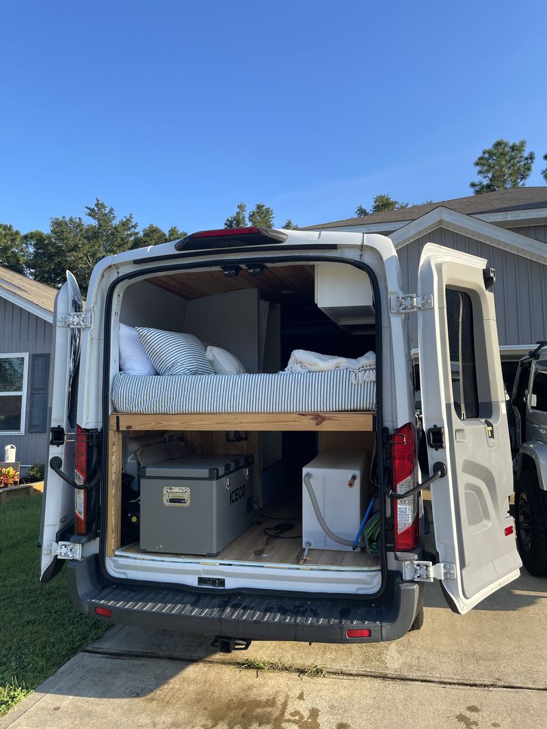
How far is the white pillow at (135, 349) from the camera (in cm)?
326.0
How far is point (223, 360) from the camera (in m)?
3.746
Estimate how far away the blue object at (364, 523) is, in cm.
300.0
